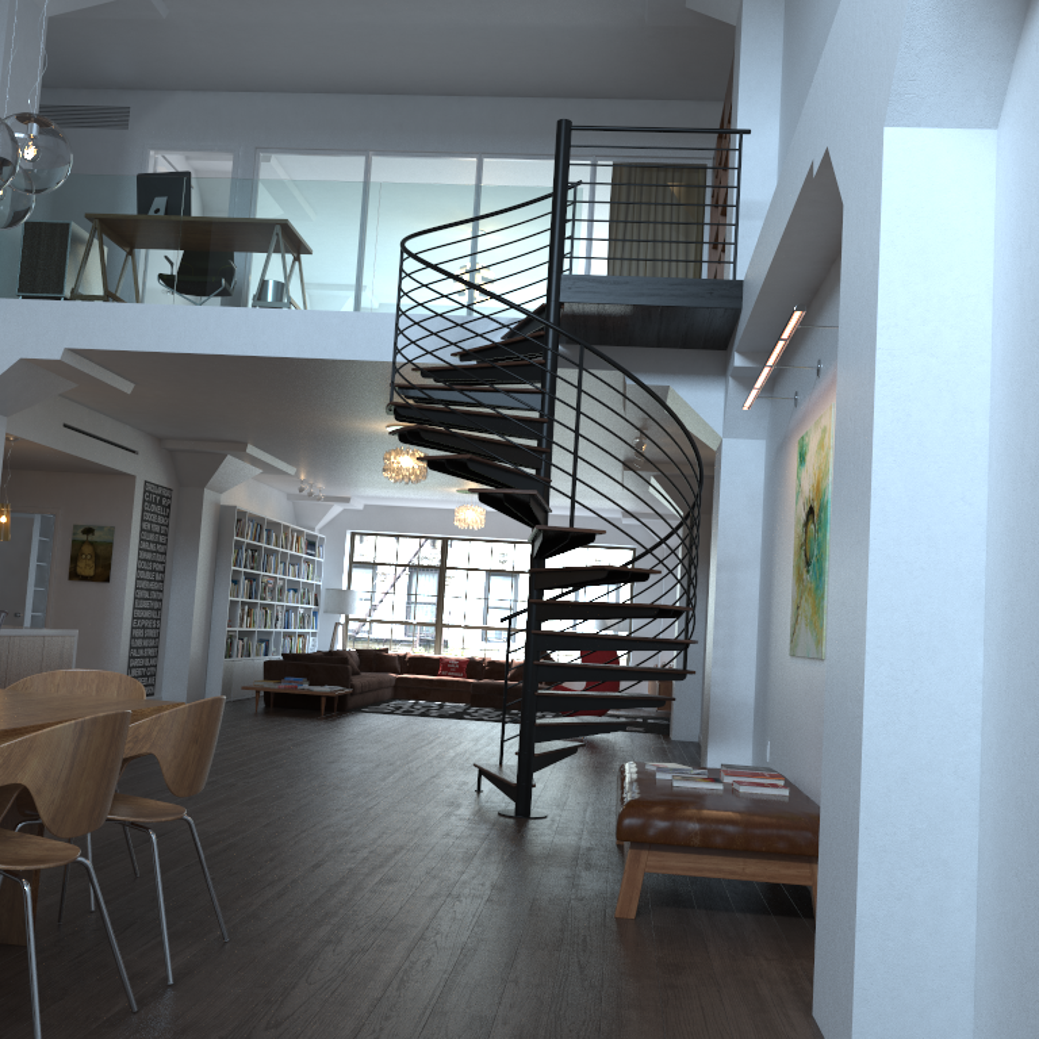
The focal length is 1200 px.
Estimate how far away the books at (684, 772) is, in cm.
574.4
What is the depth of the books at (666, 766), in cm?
606.5
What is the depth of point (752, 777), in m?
5.730
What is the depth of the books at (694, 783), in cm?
547.6
